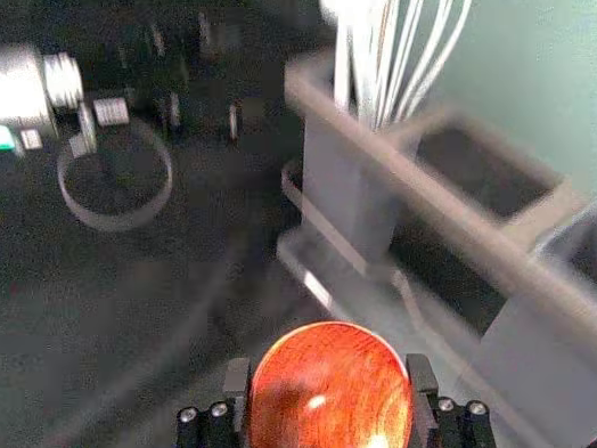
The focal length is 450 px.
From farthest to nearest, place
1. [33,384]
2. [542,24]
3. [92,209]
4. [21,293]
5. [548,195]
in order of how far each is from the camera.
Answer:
[542,24]
[92,209]
[21,293]
[33,384]
[548,195]

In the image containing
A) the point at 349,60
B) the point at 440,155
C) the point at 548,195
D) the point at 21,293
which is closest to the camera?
the point at 548,195

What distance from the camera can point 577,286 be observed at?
0.519ft

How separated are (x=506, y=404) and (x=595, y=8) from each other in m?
0.580

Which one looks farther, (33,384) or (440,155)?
(33,384)

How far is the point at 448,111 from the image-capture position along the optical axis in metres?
0.228

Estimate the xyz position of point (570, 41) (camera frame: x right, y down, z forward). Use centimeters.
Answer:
(38.3, -25.7, 61.9)

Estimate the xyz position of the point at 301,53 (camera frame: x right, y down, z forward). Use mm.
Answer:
(4, -236, 610)

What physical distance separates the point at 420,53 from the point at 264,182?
22.5 centimetres

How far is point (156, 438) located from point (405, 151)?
8.58 inches

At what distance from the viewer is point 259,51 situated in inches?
23.97

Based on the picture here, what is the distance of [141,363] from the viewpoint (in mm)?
299

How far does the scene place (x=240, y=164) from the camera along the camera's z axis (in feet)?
1.428

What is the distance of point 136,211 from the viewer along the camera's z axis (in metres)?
0.387

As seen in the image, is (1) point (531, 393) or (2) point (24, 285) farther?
(2) point (24, 285)

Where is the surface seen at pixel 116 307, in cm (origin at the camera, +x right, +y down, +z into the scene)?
(-13.2, 6.0, 32.6)

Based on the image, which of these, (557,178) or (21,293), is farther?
(21,293)

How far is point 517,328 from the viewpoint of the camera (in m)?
0.201

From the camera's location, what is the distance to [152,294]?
33.5 cm

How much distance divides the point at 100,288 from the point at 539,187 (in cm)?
29.6

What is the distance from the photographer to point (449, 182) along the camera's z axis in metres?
0.203

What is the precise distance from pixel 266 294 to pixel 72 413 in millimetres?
145

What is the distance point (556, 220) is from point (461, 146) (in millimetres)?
59
